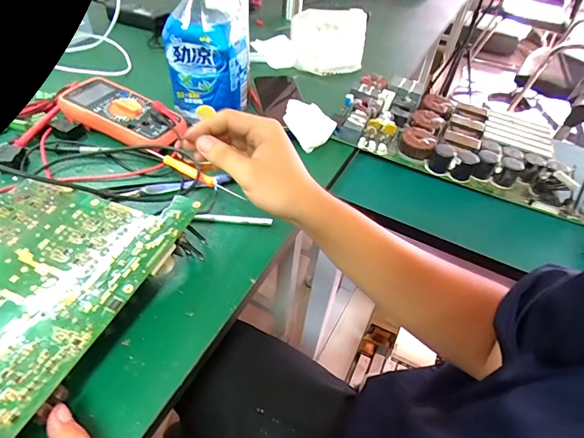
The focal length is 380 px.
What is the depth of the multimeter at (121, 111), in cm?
53.6
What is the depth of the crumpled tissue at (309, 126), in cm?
54.5
